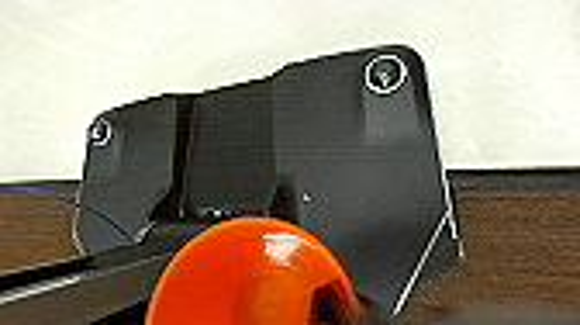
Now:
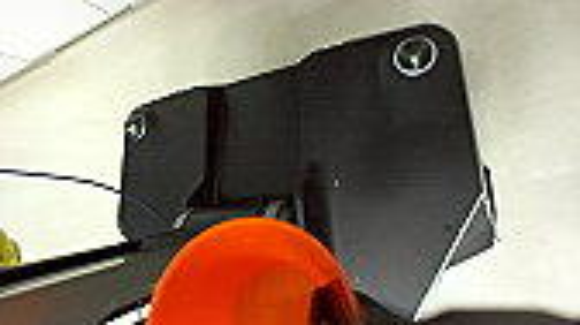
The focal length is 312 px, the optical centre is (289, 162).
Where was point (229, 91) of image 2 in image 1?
[200, 100]
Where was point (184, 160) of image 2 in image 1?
[150, 170]
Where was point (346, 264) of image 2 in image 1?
hidden
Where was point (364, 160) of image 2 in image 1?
[334, 175]
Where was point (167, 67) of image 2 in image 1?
[138, 73]
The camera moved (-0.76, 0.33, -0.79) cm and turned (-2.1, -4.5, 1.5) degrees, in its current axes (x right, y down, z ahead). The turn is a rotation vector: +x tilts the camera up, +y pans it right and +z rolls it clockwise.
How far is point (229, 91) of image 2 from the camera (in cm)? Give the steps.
Match in image 1: (200, 100)
Lens distortion: small
Corrected for the turn = (200, 100) rotated by (2.1, 4.5, -1.5) degrees = (224, 91)
Disparity in x = 224 - 229 = -5 px, too small to triangulate
Depth ≈ 62.3 cm
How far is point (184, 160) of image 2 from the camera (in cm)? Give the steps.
Match in image 1: (150, 170)
Lens distortion: small
Corrected for the turn = (150, 170) rotated by (2.1, 4.5, -1.5) degrees = (179, 162)
Disparity in x = 179 - 184 = -5 px, too small to triangulate
Depth ≈ 58.9 cm
